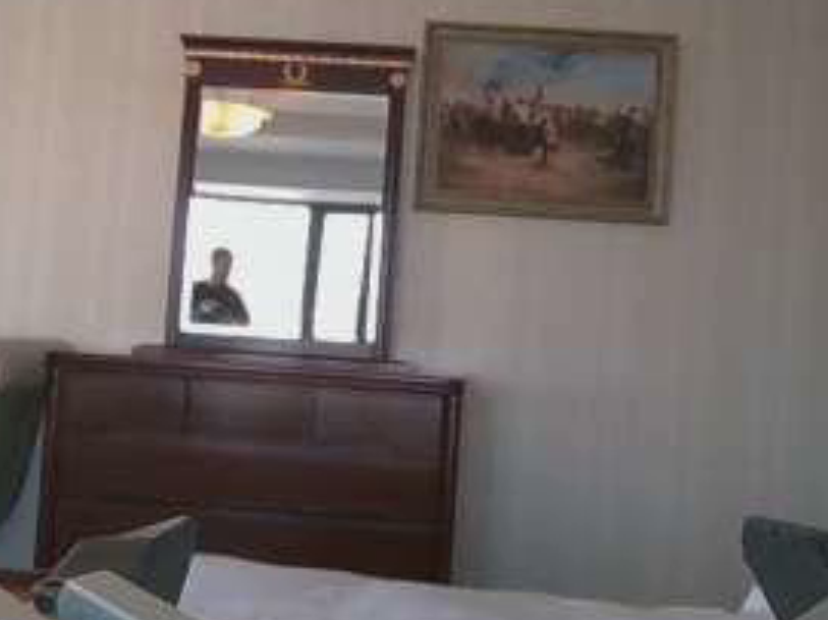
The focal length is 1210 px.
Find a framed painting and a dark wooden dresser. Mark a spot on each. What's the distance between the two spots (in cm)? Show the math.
Framed painting: pixel (545, 120), depth ~ 383.4 cm
Dark wooden dresser: pixel (310, 462), depth ~ 333.0 cm
Gap across the image ~ 123.0 cm
Depth gap = 383.4 - 333.0 = 50.4 cm
Straight-line distance = sqrt(gap across the image**2 + depth gap**2) = sqrt(123.0**2 + 50.4**2) = 132.9 cm
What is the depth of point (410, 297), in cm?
382.3
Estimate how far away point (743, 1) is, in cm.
384.7
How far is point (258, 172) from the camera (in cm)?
381.9
